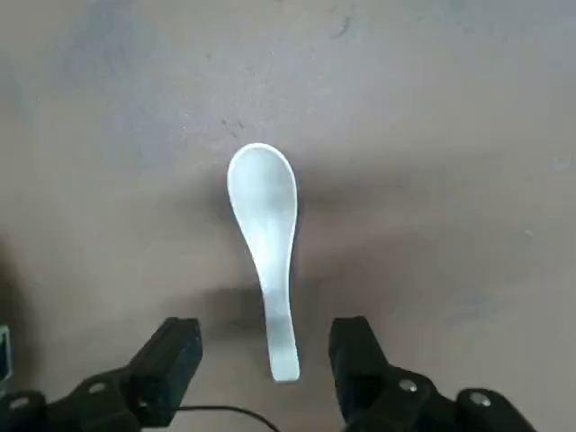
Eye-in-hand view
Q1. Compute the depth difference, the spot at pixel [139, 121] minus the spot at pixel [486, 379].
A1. Roughly -3 centimetres

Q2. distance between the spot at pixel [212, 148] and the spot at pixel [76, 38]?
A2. Roughly 9 centimetres

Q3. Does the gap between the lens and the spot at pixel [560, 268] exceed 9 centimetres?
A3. Yes

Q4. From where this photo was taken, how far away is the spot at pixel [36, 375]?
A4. Roughly 22 centimetres

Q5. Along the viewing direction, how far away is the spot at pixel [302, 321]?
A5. Roughly 21 centimetres

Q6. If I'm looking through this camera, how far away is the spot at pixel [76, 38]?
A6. Roughly 18 centimetres

